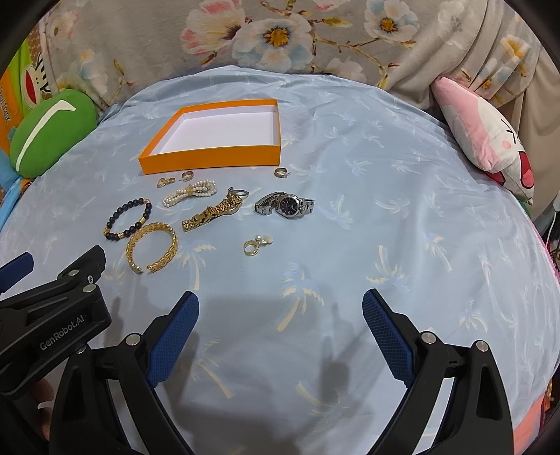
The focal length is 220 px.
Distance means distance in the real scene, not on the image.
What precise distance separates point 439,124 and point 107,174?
83.3 cm

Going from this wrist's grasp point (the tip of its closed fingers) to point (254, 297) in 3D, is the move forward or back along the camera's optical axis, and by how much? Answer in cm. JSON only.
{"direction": "forward", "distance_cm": 4.0}

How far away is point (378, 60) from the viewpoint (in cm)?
42.4

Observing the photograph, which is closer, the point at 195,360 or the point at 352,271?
the point at 195,360

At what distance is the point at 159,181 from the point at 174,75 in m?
0.463

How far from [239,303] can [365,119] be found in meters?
0.454

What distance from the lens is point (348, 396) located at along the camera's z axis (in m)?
0.119

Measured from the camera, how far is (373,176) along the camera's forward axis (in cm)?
28.2

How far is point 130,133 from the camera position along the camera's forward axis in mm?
376

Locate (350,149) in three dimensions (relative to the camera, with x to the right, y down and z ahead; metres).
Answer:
(0.112, -0.140, 0.322)

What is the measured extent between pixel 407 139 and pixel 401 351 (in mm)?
466

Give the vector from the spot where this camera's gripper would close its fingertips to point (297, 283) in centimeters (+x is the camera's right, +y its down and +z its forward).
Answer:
(1.2, 0.4, 4.9)

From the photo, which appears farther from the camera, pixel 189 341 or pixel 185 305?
pixel 189 341

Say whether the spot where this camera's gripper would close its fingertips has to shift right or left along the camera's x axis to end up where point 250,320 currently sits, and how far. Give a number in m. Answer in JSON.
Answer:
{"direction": "left", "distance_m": 0.025}

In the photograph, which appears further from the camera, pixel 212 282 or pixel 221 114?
pixel 221 114

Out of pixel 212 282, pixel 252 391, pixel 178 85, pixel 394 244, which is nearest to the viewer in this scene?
pixel 252 391

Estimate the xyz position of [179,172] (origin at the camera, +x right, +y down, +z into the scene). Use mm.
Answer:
(-143, -88, 272)

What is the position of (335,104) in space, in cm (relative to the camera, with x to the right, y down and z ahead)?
(11.8, -28.8, 40.3)

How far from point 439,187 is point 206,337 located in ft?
1.250

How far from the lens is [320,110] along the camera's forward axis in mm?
389

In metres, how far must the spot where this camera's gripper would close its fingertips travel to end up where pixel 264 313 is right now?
0.042

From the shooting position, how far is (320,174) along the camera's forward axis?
271 mm

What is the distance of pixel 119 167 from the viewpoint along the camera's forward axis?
289mm

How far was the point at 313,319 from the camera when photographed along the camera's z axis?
15.9cm

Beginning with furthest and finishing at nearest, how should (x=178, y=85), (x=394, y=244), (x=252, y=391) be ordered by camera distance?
1. (x=178, y=85)
2. (x=394, y=244)
3. (x=252, y=391)

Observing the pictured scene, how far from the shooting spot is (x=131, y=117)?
414 millimetres

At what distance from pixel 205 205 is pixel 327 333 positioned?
0.179m
